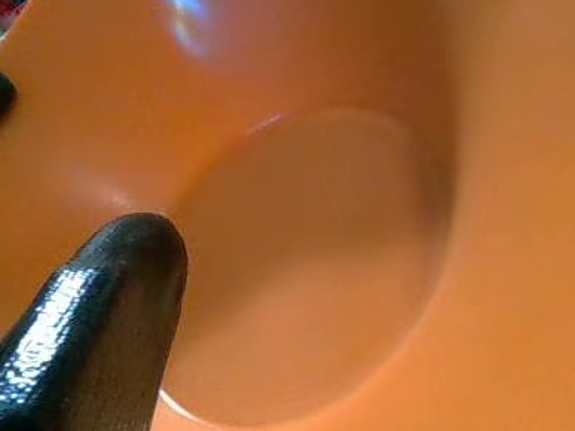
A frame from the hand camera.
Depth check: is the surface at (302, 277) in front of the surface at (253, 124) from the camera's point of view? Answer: Yes
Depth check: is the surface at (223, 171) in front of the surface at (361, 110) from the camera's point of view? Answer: No
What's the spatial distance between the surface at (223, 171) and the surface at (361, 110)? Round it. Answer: ~5 centimetres
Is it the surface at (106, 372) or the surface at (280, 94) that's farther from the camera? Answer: The surface at (280, 94)
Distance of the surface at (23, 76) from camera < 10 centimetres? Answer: No
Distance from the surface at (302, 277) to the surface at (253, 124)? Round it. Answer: ~6 centimetres
